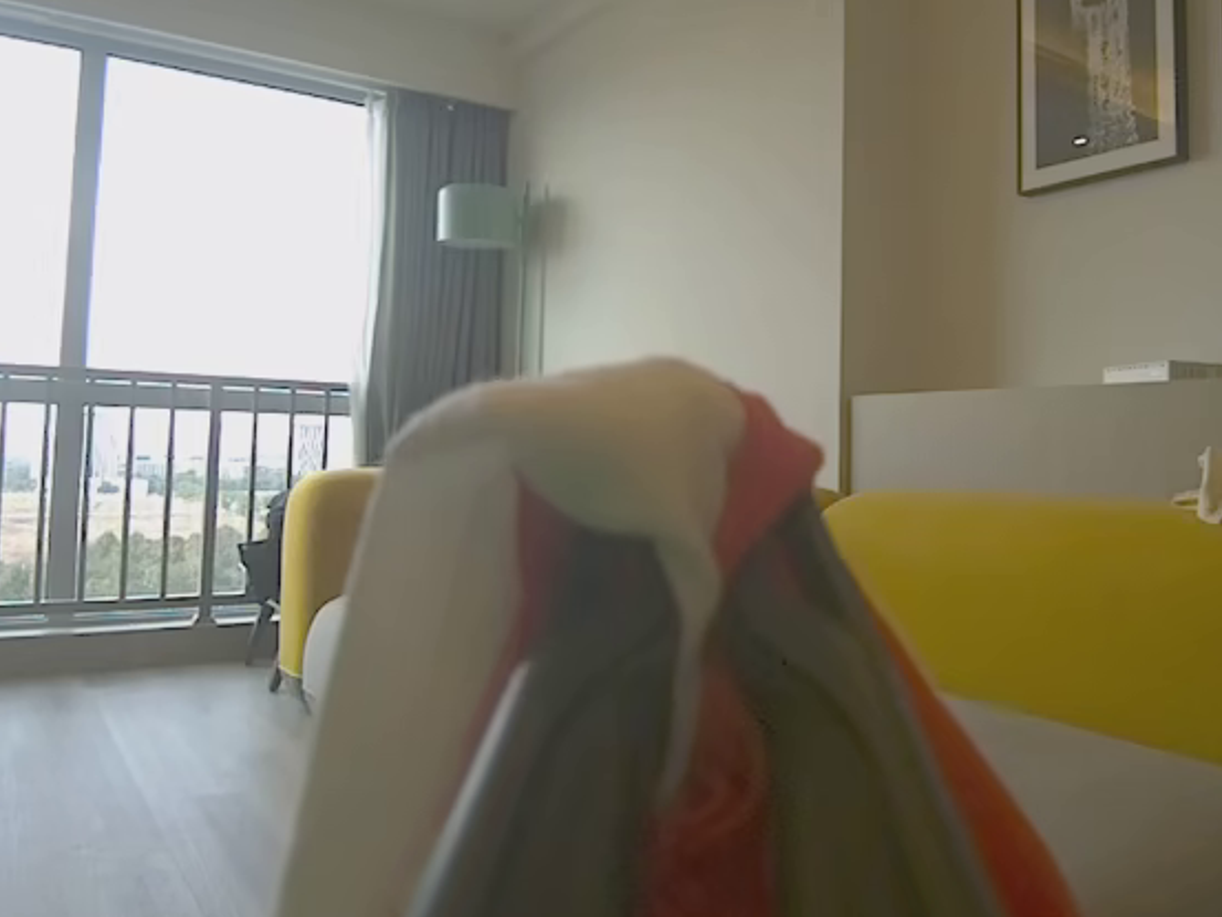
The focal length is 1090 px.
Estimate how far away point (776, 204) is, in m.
2.63
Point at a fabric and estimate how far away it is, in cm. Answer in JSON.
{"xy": [432, 135], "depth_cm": 367.1}
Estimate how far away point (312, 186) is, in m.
3.62
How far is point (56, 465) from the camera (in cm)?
312.3
